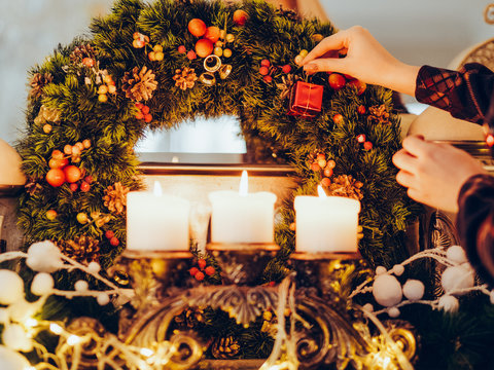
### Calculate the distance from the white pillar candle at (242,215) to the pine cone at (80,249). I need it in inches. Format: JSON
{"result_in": 10.1}

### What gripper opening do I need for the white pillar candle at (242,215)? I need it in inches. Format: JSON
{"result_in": 2.9}

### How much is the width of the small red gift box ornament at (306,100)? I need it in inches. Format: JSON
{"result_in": 1.8}

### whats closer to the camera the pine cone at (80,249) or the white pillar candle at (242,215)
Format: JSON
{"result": "white pillar candle"}

